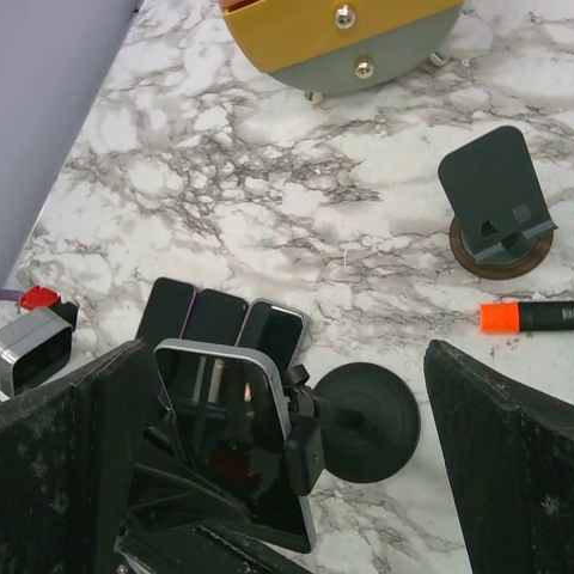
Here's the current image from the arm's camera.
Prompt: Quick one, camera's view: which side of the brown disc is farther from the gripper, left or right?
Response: Right.

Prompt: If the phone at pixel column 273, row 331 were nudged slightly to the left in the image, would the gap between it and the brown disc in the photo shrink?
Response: No.

